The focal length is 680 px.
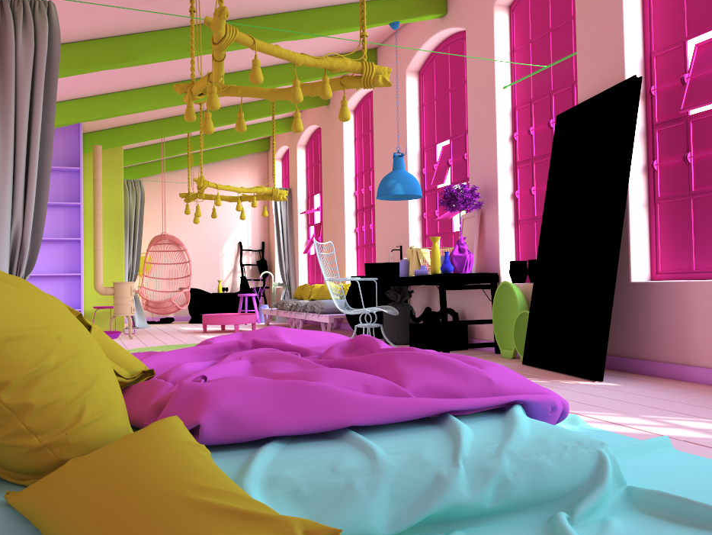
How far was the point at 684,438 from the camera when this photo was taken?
3.06 meters

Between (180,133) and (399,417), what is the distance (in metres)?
9.32

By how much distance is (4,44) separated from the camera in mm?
4609

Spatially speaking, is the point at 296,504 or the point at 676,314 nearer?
the point at 296,504

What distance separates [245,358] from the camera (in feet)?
9.20

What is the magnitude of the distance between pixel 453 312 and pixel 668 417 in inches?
158

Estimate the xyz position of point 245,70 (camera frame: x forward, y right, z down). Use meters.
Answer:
(9.01, -1.47, -2.63)

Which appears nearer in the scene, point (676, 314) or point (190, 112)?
point (676, 314)

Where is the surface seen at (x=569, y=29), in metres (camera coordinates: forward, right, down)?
(6.23, 1.96, -2.18)

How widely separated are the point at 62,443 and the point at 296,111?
444 centimetres

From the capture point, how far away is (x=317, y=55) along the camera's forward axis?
9251 mm

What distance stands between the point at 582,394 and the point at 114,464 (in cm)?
340

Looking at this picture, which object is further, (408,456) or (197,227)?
(197,227)

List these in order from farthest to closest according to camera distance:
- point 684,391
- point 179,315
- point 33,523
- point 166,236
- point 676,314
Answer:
point 179,315, point 166,236, point 676,314, point 684,391, point 33,523

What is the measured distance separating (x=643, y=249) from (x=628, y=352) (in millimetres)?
812

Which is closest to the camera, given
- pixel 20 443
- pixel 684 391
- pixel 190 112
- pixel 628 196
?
pixel 20 443

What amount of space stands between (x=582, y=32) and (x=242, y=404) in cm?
496

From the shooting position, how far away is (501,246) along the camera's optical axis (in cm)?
693

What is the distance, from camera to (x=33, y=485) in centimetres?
157

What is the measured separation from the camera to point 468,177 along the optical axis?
7841 mm

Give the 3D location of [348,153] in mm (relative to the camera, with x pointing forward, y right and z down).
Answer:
(11055, -119, -1859)

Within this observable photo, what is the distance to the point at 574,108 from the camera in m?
5.74

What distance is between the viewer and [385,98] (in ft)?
31.1
